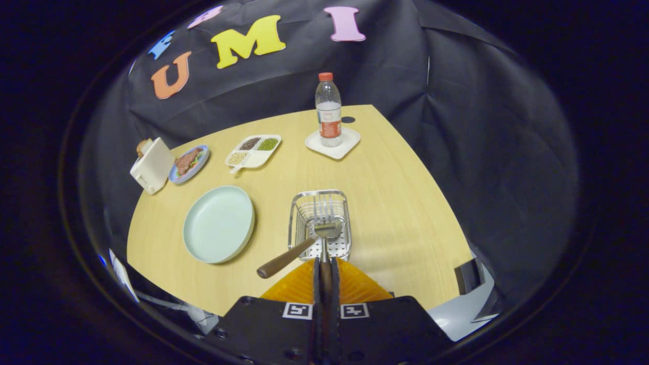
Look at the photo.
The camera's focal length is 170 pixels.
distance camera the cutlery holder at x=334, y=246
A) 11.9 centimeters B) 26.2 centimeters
B
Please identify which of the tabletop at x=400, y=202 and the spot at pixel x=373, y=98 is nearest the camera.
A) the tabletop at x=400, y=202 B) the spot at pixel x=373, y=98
A
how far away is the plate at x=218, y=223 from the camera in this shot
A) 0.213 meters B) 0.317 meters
B
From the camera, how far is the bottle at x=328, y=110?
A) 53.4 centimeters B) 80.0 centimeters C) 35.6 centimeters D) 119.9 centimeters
C
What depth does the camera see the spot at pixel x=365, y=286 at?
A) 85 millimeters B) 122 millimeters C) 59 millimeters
A
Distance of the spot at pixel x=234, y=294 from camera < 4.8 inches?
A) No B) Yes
A
